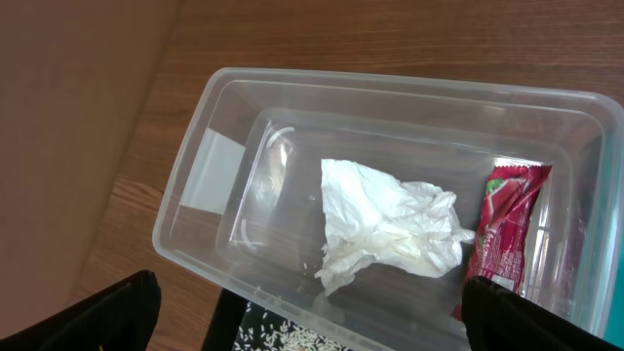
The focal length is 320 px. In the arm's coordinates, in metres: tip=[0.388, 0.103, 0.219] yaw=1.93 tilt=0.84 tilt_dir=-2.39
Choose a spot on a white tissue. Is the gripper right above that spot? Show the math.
White tissue: pixel (393, 227)
Where the gripper would land: (405, 280)
Gap right in the picture ≈ -0.002 m
Gap up in the picture ≈ 0.042 m
Picture right, in the arm's axes = (cos(yaw), sin(yaw)) = (cos(1.93), sin(1.93)) = (-0.352, 0.936)
Picture up, in the arm's axes = (-sin(yaw), cos(yaw)) = (-0.936, -0.352)
Move = gap right × picture right + gap up × picture up = -0.002 × (-0.352, 0.936) + 0.042 × (-0.936, -0.352) = (-0.039, -0.017) m
Goal = tip + move = (0.388, 0.103) + (-0.039, -0.017) = (0.349, 0.086) m
Distance to move = √((-0.039)² + (-0.017)²) = 0.043 m
Lined up (within 0.02 m)? 0.043 ≥ 0.02, so no
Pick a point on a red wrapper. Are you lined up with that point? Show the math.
Red wrapper: pixel (514, 181)
Where the gripper would land: (405, 280)
Gap right in the picture ≈ 0.095 m
Gap up in the picture ≈ 0.077 m
Picture right, in the arm's axes = (cos(yaw), sin(yaw)) = (cos(1.93), sin(1.93)) = (-0.352, 0.936)
Picture up, in the arm's axes = (-sin(yaw), cos(yaw)) = (-0.936, -0.352)
Move = gap right × picture right + gap up × picture up = 0.095 × (-0.352, 0.936) + 0.077 × (-0.936, -0.352) = (-0.106, 0.062) m
Goal = tip + move = (0.388, 0.103) + (-0.106, 0.062) = (0.282, 0.165) m
Distance to move = √((-0.106)² + 0.062²) = 0.123 m
Lined up (within 0.02 m)? 0.123 ≥ 0.02, so no
